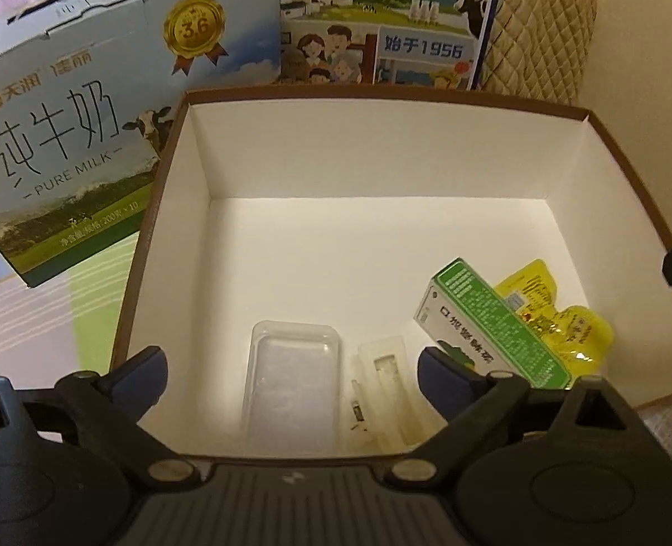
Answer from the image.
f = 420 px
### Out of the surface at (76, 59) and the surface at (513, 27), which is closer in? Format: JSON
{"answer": "surface at (76, 59)"}

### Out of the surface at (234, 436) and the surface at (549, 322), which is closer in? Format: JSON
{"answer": "surface at (234, 436)"}

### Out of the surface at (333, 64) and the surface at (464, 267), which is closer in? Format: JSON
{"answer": "surface at (464, 267)"}

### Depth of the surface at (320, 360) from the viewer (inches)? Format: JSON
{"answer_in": 11.3}

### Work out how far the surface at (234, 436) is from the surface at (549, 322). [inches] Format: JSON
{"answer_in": 9.6}

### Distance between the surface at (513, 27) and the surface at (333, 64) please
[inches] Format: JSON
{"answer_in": 12.3}

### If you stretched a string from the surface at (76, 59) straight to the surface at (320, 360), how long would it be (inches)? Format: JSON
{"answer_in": 10.2}

